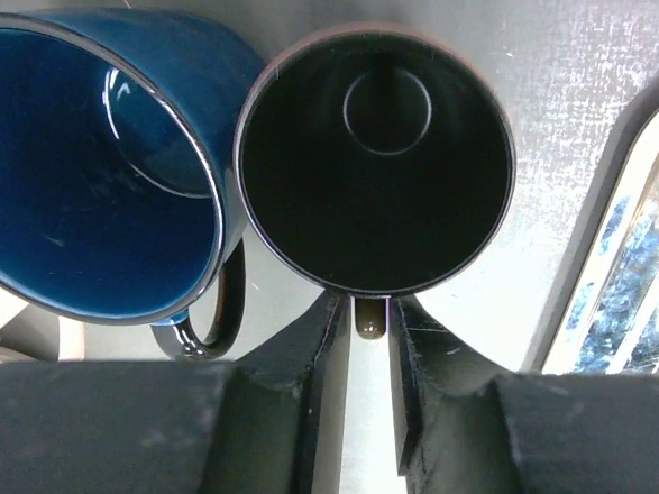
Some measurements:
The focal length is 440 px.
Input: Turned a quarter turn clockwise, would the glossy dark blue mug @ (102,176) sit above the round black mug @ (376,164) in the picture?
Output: Yes
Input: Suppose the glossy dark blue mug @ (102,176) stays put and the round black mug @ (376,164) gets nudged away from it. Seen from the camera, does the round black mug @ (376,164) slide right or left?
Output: Right
